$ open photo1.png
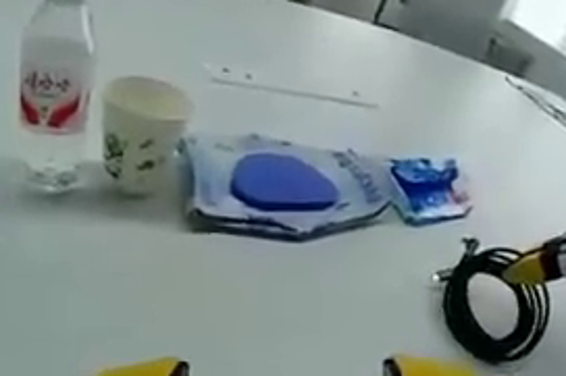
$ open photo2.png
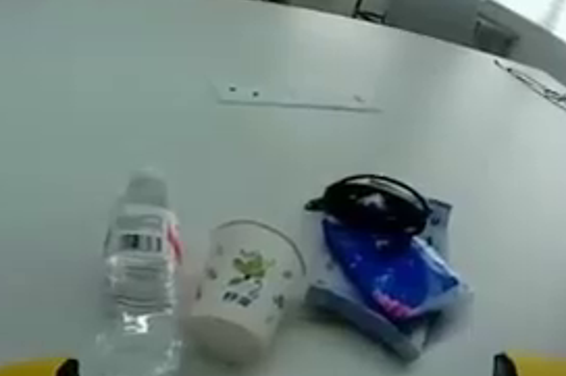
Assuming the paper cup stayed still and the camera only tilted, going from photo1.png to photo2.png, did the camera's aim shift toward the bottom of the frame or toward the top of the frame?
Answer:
toward the top of the frame
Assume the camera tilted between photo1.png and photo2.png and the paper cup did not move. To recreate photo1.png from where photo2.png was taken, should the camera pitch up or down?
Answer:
down
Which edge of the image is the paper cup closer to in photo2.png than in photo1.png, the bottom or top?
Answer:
bottom
